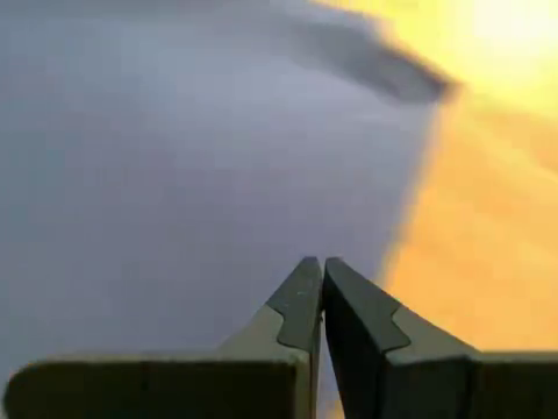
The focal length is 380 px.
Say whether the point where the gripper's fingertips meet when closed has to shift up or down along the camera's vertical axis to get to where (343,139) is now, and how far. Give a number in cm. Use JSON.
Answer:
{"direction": "up", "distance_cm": 5.3}

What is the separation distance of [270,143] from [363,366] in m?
0.126

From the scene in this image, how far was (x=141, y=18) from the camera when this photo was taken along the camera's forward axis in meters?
0.189

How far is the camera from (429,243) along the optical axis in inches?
6.77

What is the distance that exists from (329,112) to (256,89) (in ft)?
0.123

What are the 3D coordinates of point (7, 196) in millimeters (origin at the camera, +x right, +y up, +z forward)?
(-114, 6, 160)

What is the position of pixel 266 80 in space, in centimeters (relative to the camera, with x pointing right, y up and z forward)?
(-0.6, 6.3, 18.6)

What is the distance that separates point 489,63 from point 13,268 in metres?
0.250

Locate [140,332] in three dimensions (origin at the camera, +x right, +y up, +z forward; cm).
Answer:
(-5.6, -4.9, 15.2)

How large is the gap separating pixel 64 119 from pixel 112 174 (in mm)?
35

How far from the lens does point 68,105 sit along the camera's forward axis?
0.569 ft

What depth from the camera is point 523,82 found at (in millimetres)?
201

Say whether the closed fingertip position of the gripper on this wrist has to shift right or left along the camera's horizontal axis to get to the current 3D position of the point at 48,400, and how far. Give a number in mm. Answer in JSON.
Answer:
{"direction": "left", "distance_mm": 34}

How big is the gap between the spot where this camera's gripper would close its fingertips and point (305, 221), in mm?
62

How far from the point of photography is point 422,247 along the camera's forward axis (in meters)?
0.171

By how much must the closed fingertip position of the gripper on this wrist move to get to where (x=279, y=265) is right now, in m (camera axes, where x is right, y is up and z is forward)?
(-0.013, -0.005, 0.055)

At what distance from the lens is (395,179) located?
0.179 m

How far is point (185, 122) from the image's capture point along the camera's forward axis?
0.176 m

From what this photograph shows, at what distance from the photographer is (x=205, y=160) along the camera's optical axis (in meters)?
0.172

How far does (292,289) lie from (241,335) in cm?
2.1

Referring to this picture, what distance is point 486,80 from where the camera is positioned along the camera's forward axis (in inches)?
7.81

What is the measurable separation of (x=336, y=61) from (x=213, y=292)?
0.129 metres
